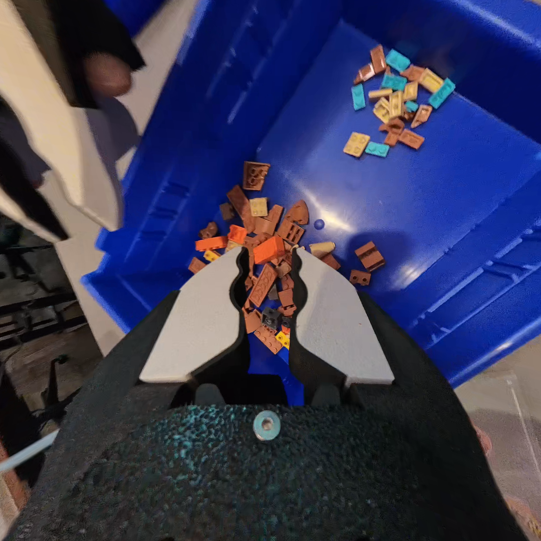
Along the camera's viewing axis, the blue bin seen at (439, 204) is one hundred seventy-six millimetres out.
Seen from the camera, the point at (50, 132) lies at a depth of ninety-one millimetres.
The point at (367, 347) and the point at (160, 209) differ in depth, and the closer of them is the point at (367, 347).
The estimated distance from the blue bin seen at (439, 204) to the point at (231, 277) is one hundred seventy-five millimetres.
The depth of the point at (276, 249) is two hundred one millimetres.
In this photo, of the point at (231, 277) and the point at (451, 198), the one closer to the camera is the point at (231, 277).
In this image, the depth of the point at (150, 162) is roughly one hundred fifty-one millimetres.
